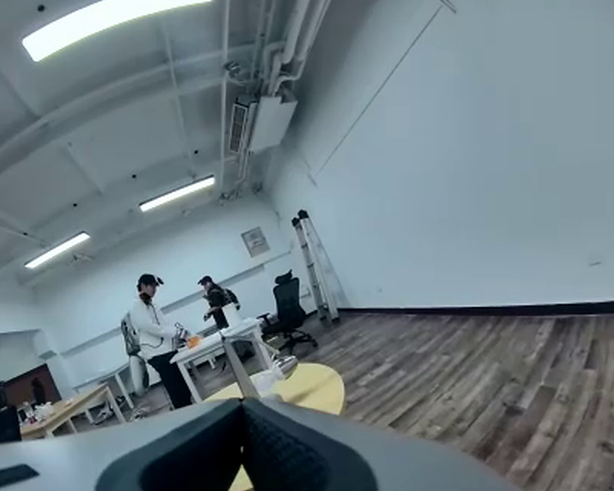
Relative to the table seen at 318,388, how far back does pixel 226,163 sit, in metres?
=> around 3.26 metres
Depth-wise, which is further back, pixel 175,381 or pixel 201,140?
=> pixel 201,140
Please estimate how far the table seen at 318,388 lies from pixel 180,376. Report lengths in metres.
=> around 1.83 metres
Pixel 180,376 is how far from the camera, in metres?
=> around 1.69 metres
If you measured straight from pixel 189,175 to pixel 201,140 with a ruler, what would you get, in metres?
=> around 0.73 metres
From this vantage point, how far off is pixel 189,175, in metres?
=> around 3.65 metres
